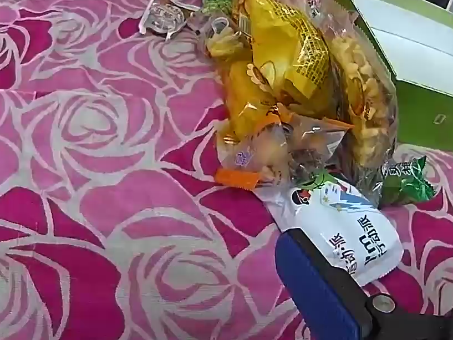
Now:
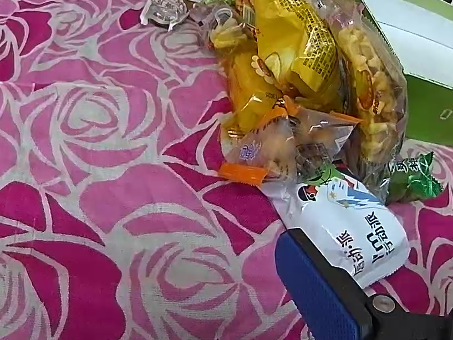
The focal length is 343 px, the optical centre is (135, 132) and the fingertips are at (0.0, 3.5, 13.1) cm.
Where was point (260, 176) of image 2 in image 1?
[254, 180]
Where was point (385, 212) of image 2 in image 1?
[378, 215]
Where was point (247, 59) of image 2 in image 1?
[242, 67]
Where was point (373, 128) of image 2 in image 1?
[365, 134]
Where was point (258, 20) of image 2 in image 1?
[254, 29]
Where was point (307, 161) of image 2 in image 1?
[301, 166]
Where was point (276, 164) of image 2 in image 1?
[270, 169]
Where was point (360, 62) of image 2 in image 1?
[352, 70]
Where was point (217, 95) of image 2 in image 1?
[213, 102]
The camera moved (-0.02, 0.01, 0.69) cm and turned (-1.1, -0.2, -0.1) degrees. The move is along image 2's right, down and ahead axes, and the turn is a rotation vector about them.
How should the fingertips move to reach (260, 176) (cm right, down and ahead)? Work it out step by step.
Match in image 1: (254, 180)
Lens distortion: small
Corrected for the turn = (254, 180) rotated by (1.1, 0.2, 0.1) degrees = (255, 174)
Disparity in x = 255 − 260 = -5 px, too small to triangulate
Depth ≈ 16.4 cm
Right of the camera ≈ 6.4 cm
Down from the camera ≈ 2.2 cm
Offset = (right, down, depth) − fingertips = (6.4, 2.2, 16.4) − (0.0, 3.5, 13.1) = (6.4, -1.3, 3.3) cm
If I closed now, would that point be between the fingertips? no
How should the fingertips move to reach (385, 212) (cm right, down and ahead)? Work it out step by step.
Match in image 1: (378, 215)
Lens distortion: too large to triangulate
Depth ≈ 16.3 cm
Right of the camera ≈ 15.2 cm
Down from the camera ≈ 4.8 cm
Offset = (right, down, depth) − fingertips = (15.2, 4.8, 16.3) − (0.0, 3.5, 13.1) = (15.2, 1.3, 3.2) cm
If I closed now, would that point be between the fingertips? no
